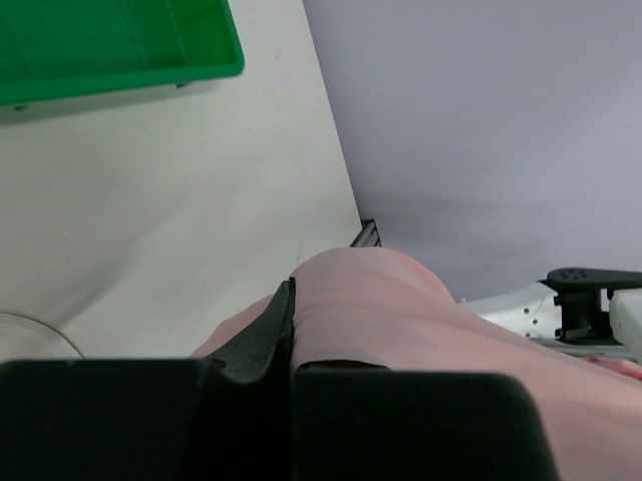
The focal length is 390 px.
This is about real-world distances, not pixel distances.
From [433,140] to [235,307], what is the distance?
0.451 meters

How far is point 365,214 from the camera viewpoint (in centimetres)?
81.0

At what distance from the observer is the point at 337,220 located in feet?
2.234

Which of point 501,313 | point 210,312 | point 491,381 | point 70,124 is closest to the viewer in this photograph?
point 491,381

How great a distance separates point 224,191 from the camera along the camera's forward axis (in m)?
0.440

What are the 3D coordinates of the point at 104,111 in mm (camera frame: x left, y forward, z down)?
(177, 321, -109)

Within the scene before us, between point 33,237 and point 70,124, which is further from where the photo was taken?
point 70,124

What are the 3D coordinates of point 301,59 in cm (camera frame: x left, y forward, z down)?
(2.8, 60.2, -28.3)

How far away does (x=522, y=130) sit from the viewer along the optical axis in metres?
0.614

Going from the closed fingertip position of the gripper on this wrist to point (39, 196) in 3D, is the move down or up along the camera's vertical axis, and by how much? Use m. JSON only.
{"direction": "up", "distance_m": 0.051}

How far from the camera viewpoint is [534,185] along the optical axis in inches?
25.42

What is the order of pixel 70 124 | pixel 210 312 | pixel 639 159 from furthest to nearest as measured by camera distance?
pixel 639 159 > pixel 210 312 > pixel 70 124

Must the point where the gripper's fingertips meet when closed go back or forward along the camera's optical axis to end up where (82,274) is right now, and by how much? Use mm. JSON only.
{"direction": "forward", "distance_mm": 150}

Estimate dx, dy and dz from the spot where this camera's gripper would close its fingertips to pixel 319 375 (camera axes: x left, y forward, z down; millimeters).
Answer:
(-6, -116, -7)

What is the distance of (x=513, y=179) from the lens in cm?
65.5

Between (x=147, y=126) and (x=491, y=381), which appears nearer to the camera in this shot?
(x=491, y=381)

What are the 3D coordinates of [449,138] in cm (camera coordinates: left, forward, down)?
(-22.2, 66.6, -17.8)

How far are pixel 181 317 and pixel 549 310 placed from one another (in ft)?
1.436

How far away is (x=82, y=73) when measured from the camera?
30.6 cm

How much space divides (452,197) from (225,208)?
0.447 meters

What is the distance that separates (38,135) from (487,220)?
2.178ft

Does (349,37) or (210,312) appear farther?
(349,37)

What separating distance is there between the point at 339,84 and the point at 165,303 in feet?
1.673

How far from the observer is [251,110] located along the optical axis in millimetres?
489

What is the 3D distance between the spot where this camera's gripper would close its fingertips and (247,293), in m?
0.328

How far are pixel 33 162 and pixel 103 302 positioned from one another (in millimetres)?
115

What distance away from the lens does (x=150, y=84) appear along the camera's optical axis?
28.9 centimetres
